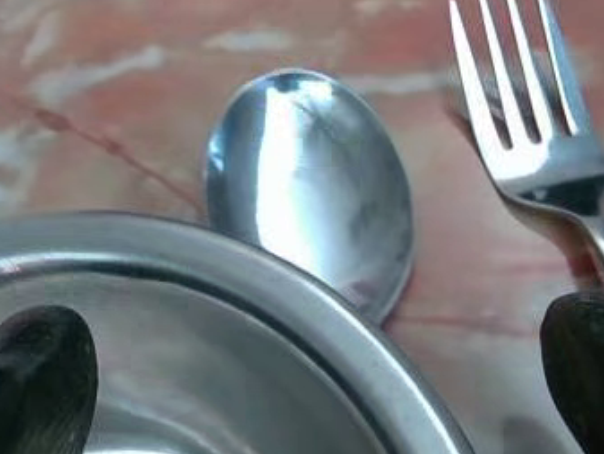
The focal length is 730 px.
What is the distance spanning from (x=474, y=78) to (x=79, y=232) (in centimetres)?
9.7

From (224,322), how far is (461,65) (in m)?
0.093

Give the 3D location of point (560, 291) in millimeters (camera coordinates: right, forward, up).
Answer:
(48, 138, -12)

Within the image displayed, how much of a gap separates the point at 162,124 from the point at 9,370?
111 mm

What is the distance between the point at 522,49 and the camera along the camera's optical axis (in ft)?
0.550

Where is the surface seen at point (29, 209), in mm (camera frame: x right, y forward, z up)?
(-65, 170, 4)

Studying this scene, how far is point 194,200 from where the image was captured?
16.4 centimetres

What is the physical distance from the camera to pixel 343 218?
13.5 cm

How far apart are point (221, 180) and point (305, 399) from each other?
5.4cm

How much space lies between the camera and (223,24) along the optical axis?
0.197m

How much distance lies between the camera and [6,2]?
220 mm

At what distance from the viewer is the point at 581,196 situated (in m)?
0.146

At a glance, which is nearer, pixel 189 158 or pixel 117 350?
pixel 117 350

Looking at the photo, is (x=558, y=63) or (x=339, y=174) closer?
(x=339, y=174)

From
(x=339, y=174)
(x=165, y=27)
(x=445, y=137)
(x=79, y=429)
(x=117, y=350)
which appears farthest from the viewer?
(x=165, y=27)

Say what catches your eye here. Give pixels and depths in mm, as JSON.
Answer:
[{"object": "fork", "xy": [540, 149], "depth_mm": 154}, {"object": "spoon", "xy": [312, 183], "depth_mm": 137}]

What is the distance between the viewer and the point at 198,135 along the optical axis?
175mm

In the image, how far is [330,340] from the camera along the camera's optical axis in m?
0.096
